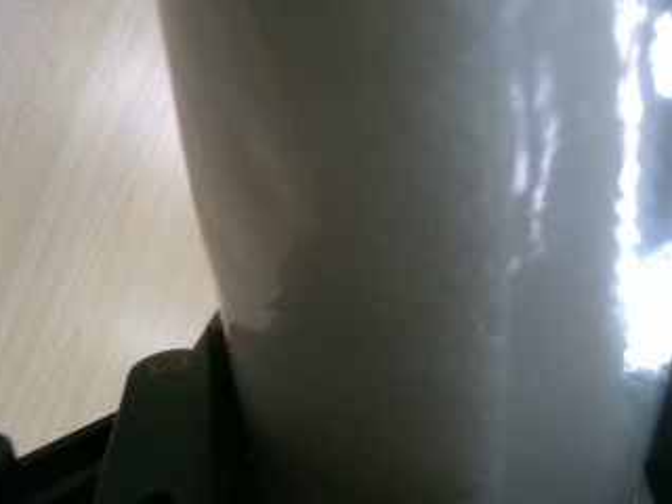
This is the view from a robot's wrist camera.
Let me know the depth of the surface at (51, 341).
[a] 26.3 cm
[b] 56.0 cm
[a] 26.3 cm
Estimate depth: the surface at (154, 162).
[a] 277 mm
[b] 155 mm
[a] 277 mm
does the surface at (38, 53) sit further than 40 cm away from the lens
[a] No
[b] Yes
[a] No
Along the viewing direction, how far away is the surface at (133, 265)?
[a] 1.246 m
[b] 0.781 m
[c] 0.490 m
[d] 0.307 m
[d] 0.307 m
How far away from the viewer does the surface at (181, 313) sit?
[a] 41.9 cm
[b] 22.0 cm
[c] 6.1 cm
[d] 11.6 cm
[a] 41.9 cm
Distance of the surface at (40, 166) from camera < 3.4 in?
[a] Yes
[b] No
[b] No
